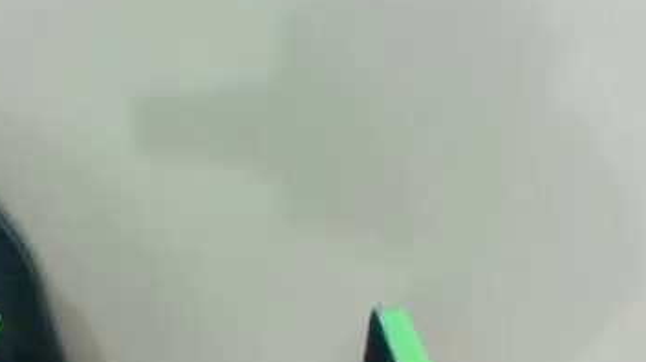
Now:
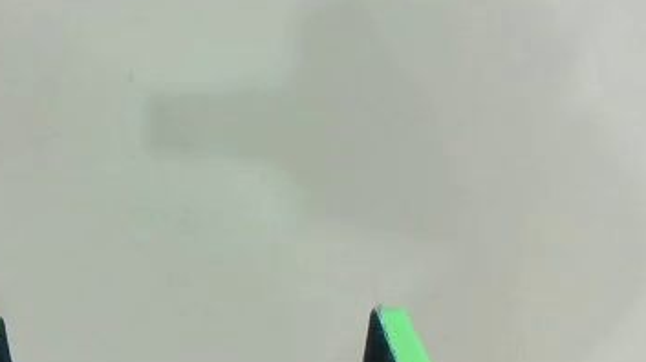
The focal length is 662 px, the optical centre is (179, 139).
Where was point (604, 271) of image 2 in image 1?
[573, 279]
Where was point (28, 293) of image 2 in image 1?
hidden
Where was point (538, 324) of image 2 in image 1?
[506, 337]
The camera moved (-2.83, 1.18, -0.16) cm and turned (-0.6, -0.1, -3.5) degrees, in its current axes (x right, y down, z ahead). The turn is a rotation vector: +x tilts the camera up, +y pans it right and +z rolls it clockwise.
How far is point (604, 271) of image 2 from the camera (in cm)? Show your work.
In image 1: (573, 279)
Lens distortion: too large to triangulate
Depth: about 30.9 cm
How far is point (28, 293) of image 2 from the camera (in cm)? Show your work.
In image 1: hidden, so can't triangulate
Depth: about 35.1 cm
